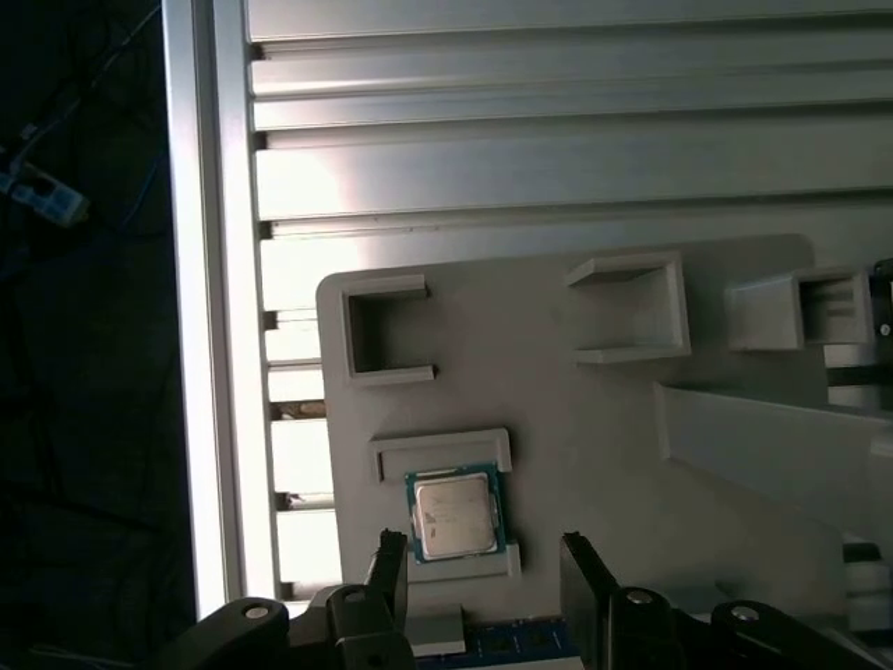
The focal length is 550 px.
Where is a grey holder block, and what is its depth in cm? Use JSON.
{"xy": [643, 285], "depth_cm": 22.4}
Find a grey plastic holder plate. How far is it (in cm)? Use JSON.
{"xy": [500, 328], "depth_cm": 23.6}
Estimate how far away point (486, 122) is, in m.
0.24
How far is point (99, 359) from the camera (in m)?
1.04
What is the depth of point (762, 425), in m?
0.16
